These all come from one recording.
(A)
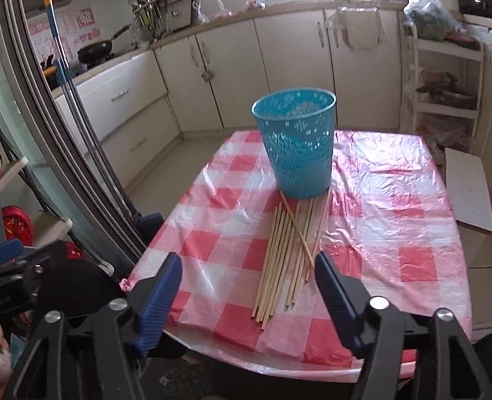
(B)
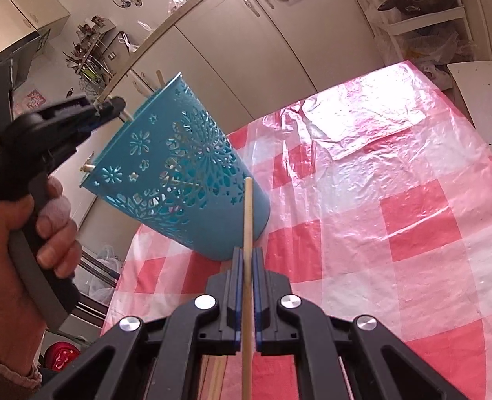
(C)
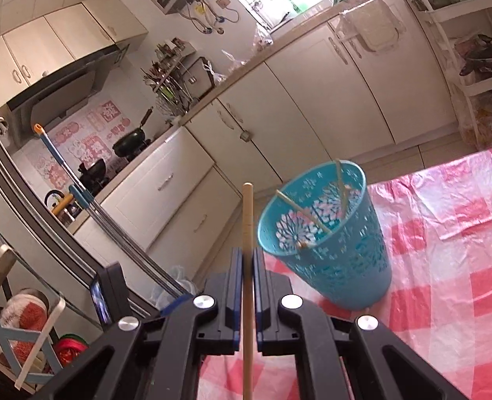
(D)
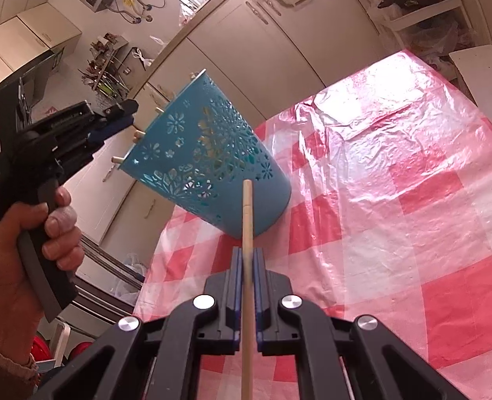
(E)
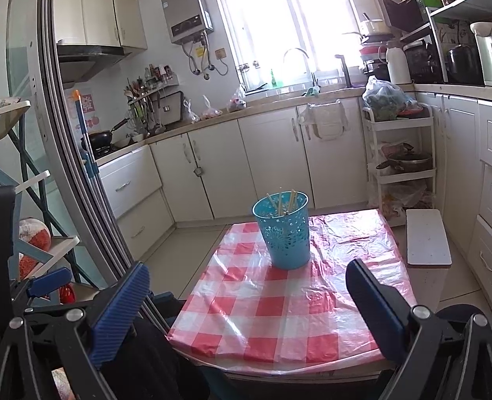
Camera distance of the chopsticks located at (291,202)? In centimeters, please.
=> 60.2 cm.
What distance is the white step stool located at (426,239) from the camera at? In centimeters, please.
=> 69.1 cm.
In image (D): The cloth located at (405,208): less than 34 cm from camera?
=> Yes.
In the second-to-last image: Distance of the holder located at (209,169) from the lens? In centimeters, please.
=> 20.7 cm.
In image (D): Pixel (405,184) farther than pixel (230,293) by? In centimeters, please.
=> 8.1 cm.
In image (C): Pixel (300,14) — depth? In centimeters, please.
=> 120.1 cm.
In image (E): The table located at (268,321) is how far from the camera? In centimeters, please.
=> 43.5 cm.
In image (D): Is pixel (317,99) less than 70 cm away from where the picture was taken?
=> Yes.
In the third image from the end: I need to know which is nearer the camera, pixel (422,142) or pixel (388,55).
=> Pixel (388,55).
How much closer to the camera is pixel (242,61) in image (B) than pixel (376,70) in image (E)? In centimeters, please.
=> 38.6 cm.
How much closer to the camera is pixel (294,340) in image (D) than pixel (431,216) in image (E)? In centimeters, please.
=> 72.5 cm.
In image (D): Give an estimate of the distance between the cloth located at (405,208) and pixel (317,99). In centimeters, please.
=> 26.2 cm.
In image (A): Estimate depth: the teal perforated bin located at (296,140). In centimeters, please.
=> 32.1 cm.
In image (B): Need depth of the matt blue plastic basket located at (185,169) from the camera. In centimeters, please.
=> 17.5 cm.
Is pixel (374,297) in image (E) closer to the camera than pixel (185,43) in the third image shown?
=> Yes.
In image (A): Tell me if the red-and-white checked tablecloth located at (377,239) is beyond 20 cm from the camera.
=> Yes.
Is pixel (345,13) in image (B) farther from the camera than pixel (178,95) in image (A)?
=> No.
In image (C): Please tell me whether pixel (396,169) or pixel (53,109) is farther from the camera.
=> Pixel (53,109).
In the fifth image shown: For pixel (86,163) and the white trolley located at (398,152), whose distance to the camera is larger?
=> The white trolley located at (398,152).
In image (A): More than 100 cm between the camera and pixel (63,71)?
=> No.
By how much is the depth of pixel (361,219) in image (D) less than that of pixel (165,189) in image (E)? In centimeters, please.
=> 162.6 cm.
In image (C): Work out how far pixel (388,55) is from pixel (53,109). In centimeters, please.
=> 200.7 cm.
